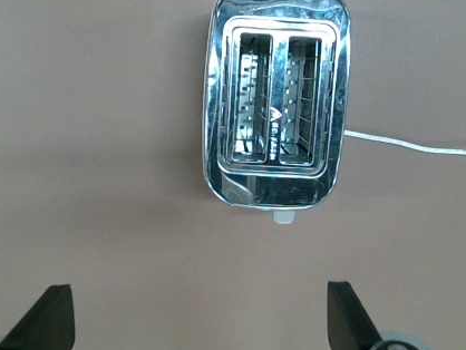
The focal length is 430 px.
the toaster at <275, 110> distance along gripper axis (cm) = 31.3
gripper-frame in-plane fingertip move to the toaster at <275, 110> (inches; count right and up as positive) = [+2.5, +1.9]
